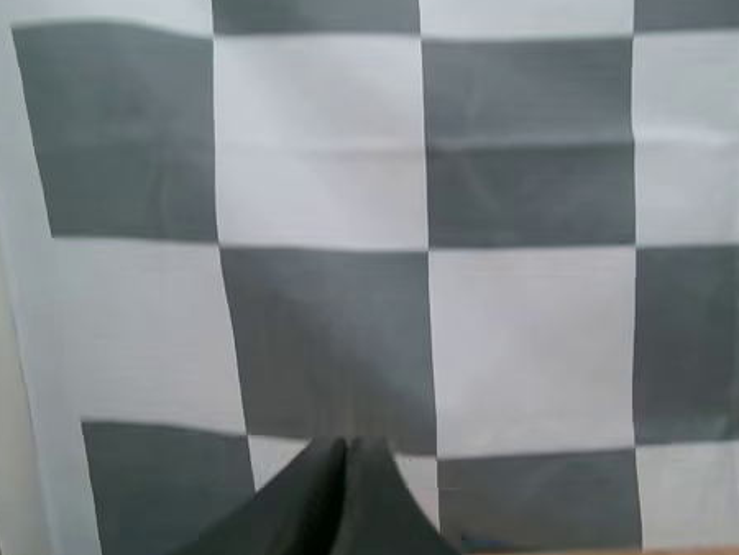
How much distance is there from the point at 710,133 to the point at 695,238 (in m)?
0.078

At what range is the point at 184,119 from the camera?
48.6 cm

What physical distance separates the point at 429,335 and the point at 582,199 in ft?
0.503

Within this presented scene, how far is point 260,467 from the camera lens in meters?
0.522

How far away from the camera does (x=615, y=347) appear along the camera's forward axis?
0.474 meters

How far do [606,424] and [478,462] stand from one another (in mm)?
103

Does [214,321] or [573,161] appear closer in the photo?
[573,161]

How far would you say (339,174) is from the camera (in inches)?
18.87

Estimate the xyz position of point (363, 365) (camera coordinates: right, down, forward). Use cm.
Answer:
(-0.4, 6.7, 48.8)

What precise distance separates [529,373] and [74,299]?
1.204 ft

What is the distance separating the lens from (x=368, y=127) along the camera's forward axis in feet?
1.557

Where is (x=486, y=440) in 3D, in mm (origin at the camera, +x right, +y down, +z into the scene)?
(90, 125, 478)

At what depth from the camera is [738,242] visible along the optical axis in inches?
18.15

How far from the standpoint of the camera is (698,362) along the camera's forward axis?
470 millimetres

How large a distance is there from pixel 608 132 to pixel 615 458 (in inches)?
9.79

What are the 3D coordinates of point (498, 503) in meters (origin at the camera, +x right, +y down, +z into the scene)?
(0.099, 0.173, 0.476)

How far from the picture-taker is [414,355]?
48.4 cm

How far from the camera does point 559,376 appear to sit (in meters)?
0.477

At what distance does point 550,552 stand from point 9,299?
0.479m
